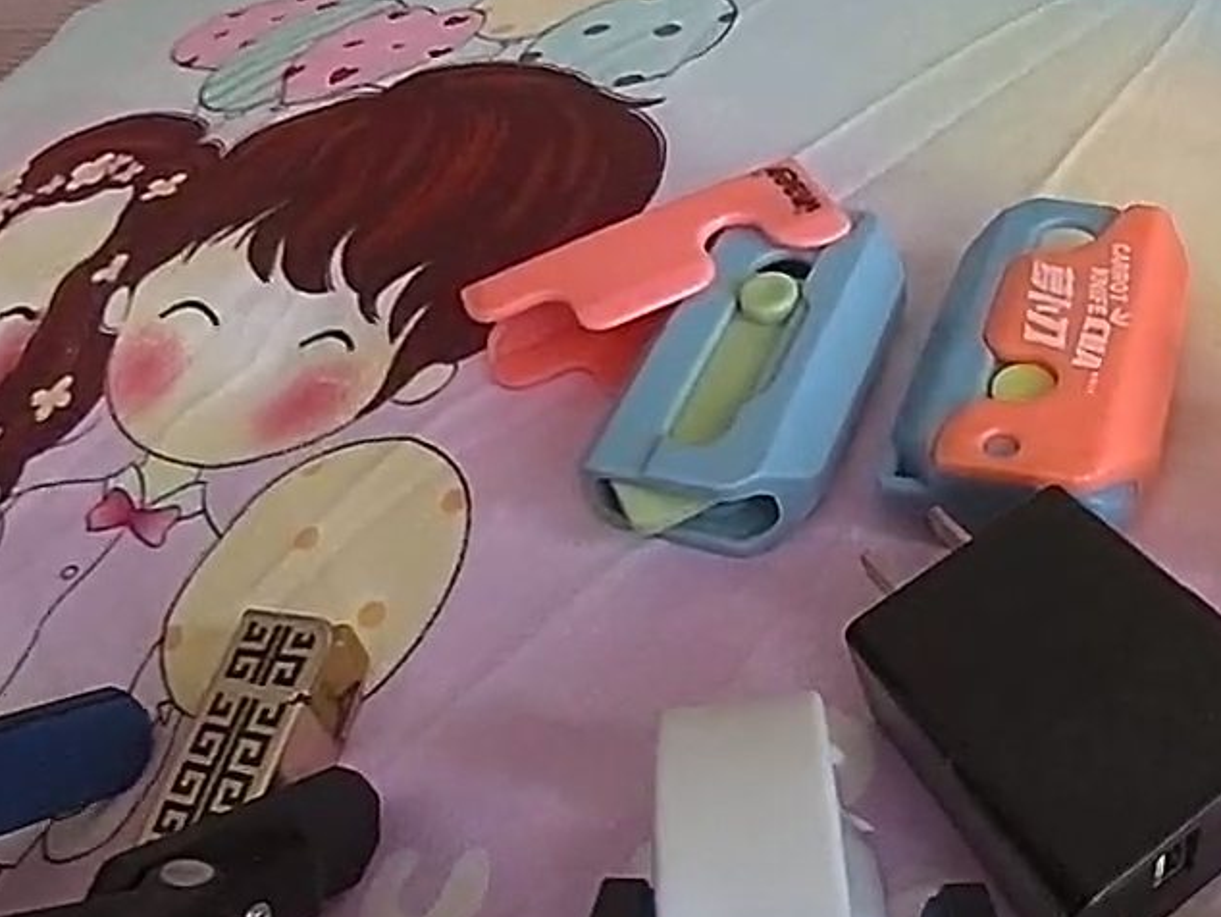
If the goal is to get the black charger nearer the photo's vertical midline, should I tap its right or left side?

right

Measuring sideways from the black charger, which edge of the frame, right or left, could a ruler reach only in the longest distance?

left

